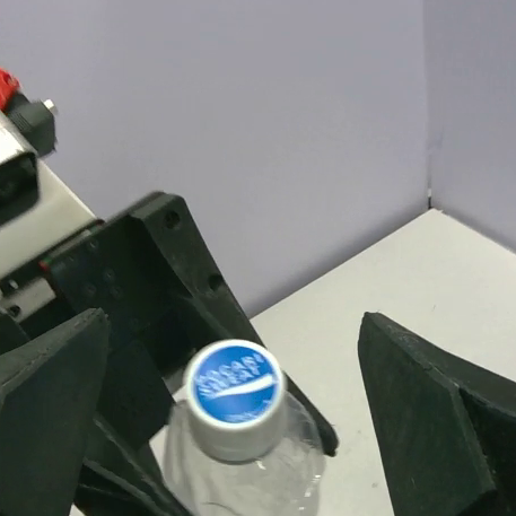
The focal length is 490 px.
### What's the actual width across the blue label near x=236, y=378, in cm?
2.3 centimeters

### Can you tell how far the blue label near x=236, y=378 is from the camera, in cm?
14.4 centimeters

